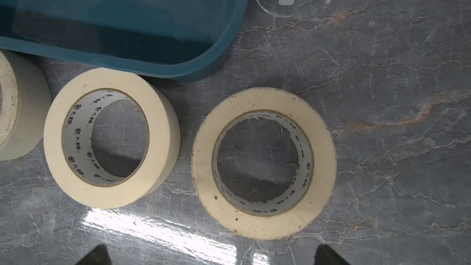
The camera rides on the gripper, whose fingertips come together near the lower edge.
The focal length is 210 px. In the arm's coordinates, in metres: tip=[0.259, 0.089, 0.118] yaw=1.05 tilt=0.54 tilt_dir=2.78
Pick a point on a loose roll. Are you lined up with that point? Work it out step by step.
Loose roll: at (263, 164)
Spot straight below the gripper: (219, 212)
Gap right in the image ~ 0.042 m
Gap up in the image ~ 0.036 m
Image right, in the arm's axes = (cos(yaw), sin(yaw)) = (cos(1.05), sin(1.05)) = (0.498, 0.867)
Image up, in the arm's axes = (-sin(yaw), cos(yaw)) = (-0.867, 0.498)
Move = gap right * image right + gap up * image up = 0.042 * (0.498, 0.867) + 0.036 * (-0.867, 0.498) = (-0.010, 0.054) m
Target = tip + move = (0.259, 0.089) + (-0.010, 0.054) = (0.249, 0.143) m
Distance to move = sqrt((-0.010)**2 + 0.054**2) = 0.055 m
Lined up (within 0.02 m)? 0.055 >= 0.02, so no
